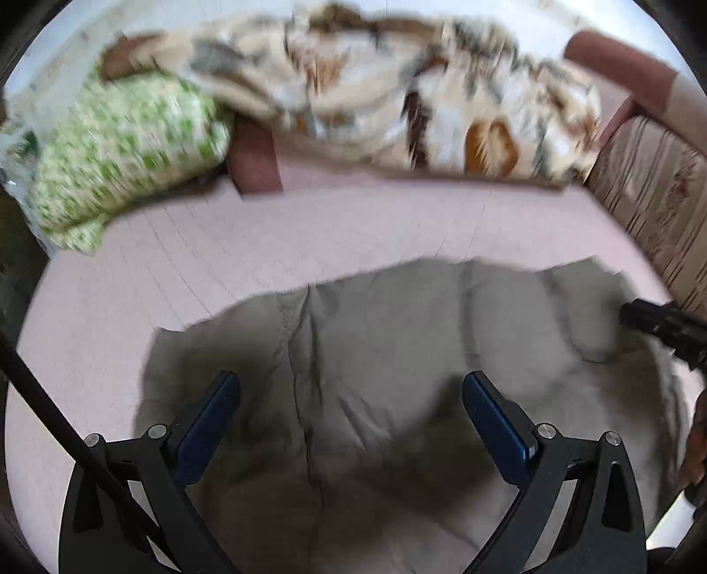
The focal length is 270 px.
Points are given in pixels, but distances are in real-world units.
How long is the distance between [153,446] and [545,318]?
19.7 centimetres

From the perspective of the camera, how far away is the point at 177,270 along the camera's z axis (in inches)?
12.12

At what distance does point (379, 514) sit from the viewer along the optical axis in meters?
0.09

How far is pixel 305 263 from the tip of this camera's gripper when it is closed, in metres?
0.21

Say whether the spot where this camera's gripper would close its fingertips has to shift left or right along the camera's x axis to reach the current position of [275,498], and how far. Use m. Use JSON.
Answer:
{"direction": "left", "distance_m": 0.035}

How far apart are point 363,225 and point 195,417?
1.070 ft

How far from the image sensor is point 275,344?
0.13 metres

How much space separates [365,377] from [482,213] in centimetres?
37.6

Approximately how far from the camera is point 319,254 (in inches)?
13.02

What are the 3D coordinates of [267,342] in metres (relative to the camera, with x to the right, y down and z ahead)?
(-0.042, 0.024, 0.130)

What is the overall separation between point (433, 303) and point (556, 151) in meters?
0.54

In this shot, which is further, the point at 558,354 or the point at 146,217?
the point at 146,217

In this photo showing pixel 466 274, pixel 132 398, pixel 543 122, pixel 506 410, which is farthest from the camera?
pixel 543 122

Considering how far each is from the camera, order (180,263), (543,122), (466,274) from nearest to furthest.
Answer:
(466,274), (180,263), (543,122)

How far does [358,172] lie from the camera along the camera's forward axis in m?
0.43

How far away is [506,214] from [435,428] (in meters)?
0.41

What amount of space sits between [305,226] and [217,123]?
21.9 cm

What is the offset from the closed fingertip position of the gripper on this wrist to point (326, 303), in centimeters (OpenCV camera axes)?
(-1.3, -3.1, 0.7)

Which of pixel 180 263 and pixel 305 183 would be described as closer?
pixel 180 263

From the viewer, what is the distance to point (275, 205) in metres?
0.41

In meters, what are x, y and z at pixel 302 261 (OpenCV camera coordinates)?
(-0.060, -0.040, 0.324)

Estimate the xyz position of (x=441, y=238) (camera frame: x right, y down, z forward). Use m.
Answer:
(0.120, -0.076, 0.347)

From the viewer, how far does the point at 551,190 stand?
46.8 centimetres

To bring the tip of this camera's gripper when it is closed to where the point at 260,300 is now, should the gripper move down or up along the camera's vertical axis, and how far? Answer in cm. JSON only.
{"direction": "up", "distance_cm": 3.2}

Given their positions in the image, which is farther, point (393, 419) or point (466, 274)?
point (466, 274)

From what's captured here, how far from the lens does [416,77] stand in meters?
0.34

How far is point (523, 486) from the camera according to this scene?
0.05 metres
